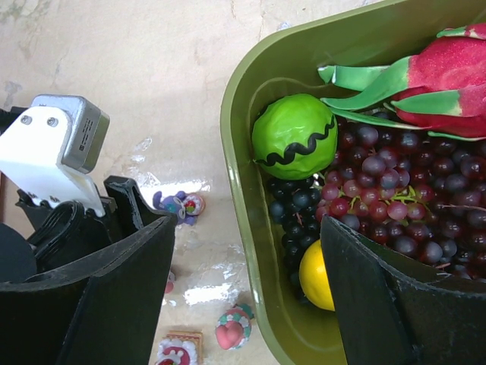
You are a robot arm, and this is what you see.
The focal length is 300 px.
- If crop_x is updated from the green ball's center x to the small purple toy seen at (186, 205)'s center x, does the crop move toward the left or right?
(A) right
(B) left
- (B)
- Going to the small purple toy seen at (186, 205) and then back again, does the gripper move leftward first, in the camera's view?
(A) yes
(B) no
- (A)
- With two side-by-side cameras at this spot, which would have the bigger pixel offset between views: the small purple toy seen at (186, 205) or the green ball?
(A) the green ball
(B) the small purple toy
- (A)
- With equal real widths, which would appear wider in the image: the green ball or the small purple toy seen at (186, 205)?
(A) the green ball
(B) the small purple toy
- (A)
